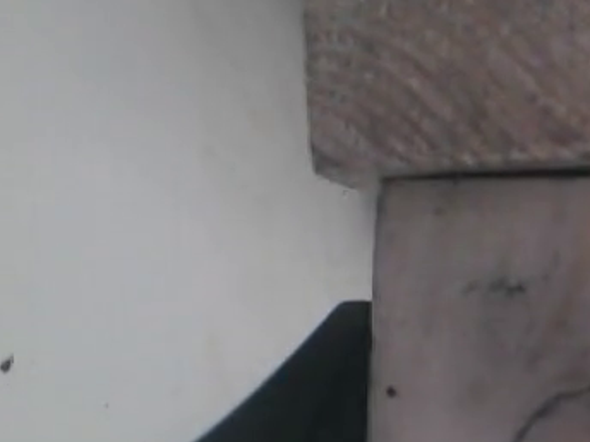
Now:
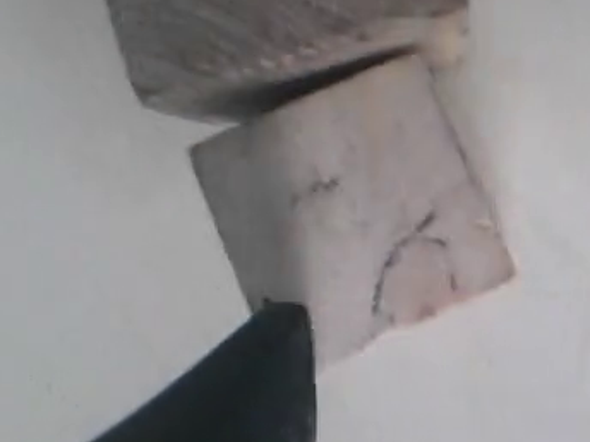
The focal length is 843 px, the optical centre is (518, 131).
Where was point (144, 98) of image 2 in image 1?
[320, 166]
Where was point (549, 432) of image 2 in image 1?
out of view
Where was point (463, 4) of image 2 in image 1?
out of view
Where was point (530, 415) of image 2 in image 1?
out of view
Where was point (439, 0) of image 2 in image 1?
out of view
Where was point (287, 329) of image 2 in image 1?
on the gripper
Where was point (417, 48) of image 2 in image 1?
out of view
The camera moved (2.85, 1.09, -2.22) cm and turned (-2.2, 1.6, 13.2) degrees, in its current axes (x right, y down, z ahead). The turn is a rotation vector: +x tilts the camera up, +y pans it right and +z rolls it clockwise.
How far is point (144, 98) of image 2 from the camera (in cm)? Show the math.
Match in image 1: (320, 166)
Lens distortion: small
Corrected for the turn = (320, 166) rotated by (2.2, -1.6, -13.2) degrees = (305, 181)
Shift in x = 305 - 144 = 161 px
Pixels from centre = 305 - 518 = -213 px
Depth = (focal length · move right - pixels from centre · move ahead) / shift = (843 · 2.85 - (-213) · (-2.22)) / 161 = (2402.55 - 472.86) / 161 = 1929.69 / 161 = 12.0 cm
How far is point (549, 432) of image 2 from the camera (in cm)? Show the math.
Match in image 1: out of view, so can't triangulate
Depth ≈ 16.8 cm
